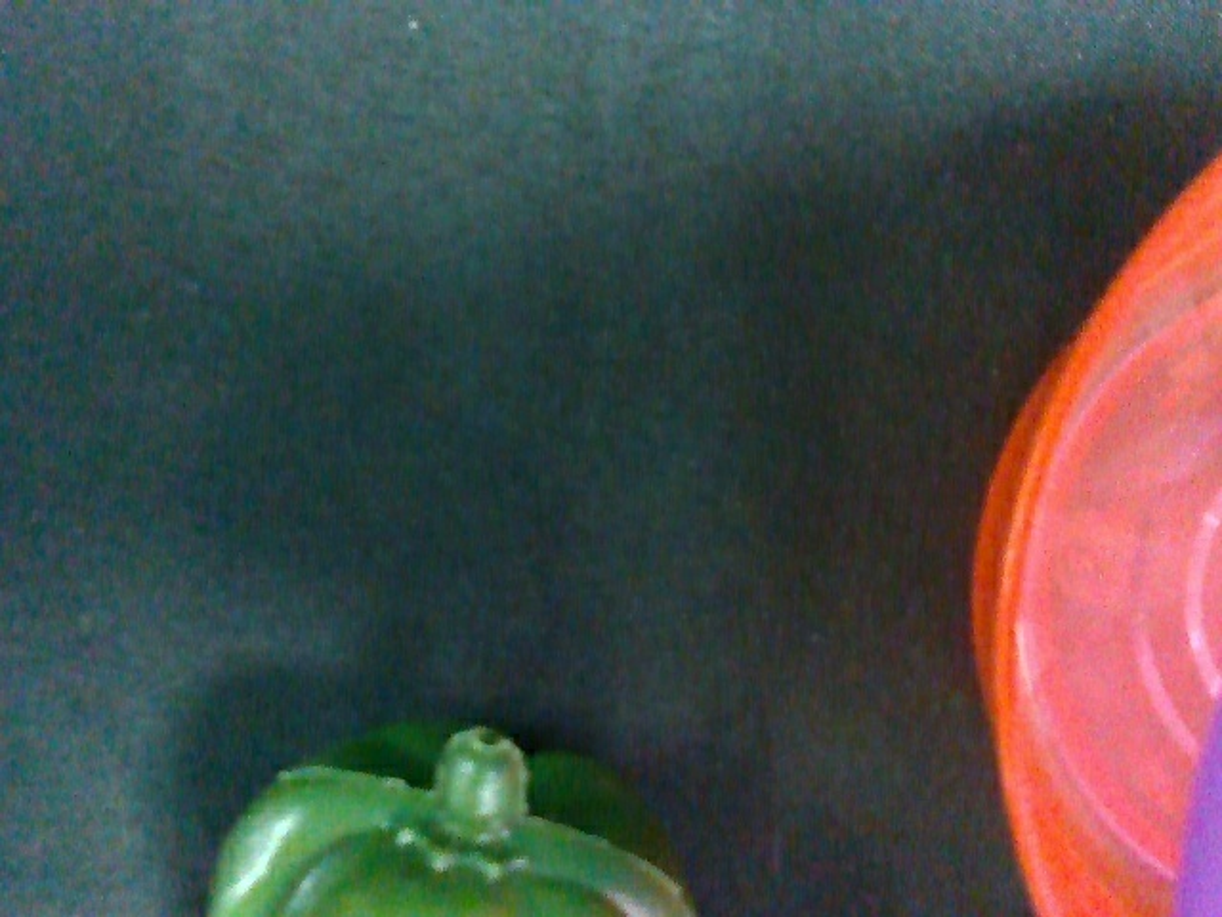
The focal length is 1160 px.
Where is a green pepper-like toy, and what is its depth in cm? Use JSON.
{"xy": [451, 843], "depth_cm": 11.2}
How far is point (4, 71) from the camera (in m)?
0.148
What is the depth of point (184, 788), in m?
0.148
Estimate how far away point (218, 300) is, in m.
0.148
